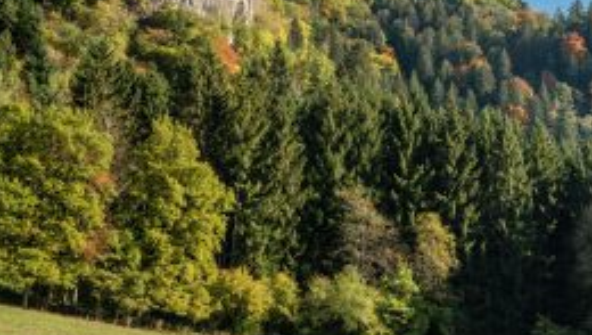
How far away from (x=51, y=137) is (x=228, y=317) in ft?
67.9

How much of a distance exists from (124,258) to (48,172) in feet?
29.7

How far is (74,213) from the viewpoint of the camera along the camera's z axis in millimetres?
70385

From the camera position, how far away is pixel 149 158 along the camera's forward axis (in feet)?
244

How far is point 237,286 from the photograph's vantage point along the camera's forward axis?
7246 cm

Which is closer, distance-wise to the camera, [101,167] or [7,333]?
[7,333]

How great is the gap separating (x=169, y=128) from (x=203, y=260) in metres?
12.3

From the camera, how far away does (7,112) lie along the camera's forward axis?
72.7 meters

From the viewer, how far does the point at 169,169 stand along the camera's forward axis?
242ft

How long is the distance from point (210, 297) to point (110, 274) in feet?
26.7

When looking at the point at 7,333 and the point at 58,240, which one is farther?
the point at 58,240

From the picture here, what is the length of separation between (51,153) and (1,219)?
21.9 feet

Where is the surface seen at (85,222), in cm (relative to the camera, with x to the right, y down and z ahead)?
(-1634, 426, 7076)

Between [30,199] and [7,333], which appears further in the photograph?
[30,199]

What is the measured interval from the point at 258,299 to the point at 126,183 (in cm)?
1479

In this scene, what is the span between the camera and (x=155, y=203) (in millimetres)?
72428

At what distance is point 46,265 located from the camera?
66957 millimetres

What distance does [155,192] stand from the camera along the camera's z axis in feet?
240

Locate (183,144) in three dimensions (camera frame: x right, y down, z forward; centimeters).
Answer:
(-939, -195, 7531)

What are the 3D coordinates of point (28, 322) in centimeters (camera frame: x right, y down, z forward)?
(-1556, 908, 5351)

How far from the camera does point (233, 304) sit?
238ft
